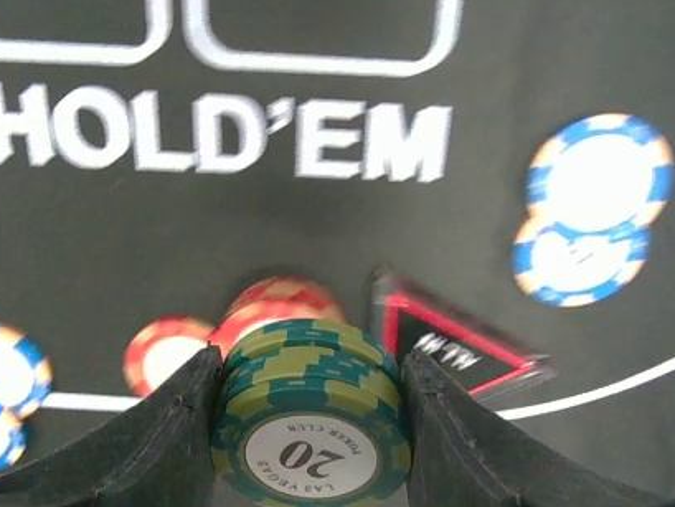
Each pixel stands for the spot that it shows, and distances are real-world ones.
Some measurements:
The Euclidean distance from the spot at pixel (490, 37) to the spot at pixel (287, 413) measures 11.9 cm.
The spot at pixel (251, 108) appears at a camera distance of 19.0 cm.
The spot at pixel (469, 71) has a depth from the camera of 18.5 cm.
The scene depth at the spot at pixel (355, 104) is 18.9 cm.
Looking at the spot at pixel (287, 413) and the spot at pixel (144, 377), the one further back is the spot at pixel (144, 377).
The distance from the camera to the spot at pixel (490, 37) comes out to 18.1 cm.
From where the picture was taken, the spot at pixel (322, 316) is about 20.6 cm away.
